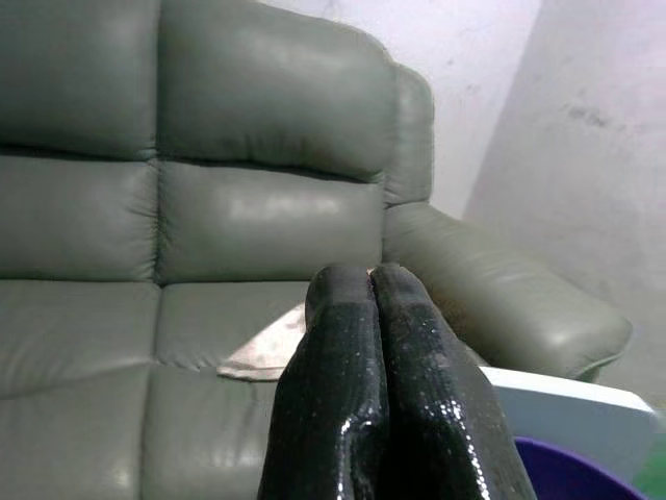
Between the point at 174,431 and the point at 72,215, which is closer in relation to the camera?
the point at 174,431

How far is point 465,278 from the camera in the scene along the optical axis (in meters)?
0.849

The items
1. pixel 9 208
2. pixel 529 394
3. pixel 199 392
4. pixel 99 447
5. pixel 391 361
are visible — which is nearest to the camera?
pixel 391 361

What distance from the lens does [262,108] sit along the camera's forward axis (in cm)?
87.2

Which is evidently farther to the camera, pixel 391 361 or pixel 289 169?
pixel 289 169

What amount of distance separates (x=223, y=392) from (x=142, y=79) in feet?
2.046

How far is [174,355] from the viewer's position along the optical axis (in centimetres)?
67.0

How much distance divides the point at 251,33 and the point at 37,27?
390mm

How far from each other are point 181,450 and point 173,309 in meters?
0.316

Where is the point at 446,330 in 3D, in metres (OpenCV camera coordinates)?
(0.019, 0.014, 0.071)

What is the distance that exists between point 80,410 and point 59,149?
536mm

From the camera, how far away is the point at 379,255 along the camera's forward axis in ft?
3.416

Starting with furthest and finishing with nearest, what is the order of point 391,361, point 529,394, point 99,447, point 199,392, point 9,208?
1. point 9,208
2. point 199,392
3. point 99,447
4. point 529,394
5. point 391,361

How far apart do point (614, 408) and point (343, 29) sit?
0.929 metres

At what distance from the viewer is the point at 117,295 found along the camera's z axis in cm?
79.6

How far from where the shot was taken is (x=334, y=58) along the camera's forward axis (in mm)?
927

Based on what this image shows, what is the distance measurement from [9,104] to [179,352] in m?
0.571

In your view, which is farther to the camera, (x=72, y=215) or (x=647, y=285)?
(x=647, y=285)

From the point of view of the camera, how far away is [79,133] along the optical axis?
81.5 cm

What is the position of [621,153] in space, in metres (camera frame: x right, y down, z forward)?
(0.717, -0.239, 1.056)

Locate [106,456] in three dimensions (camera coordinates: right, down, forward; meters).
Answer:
(-0.275, 0.248, 0.499)

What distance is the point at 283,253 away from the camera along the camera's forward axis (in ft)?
3.015

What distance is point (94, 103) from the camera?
0.808 metres
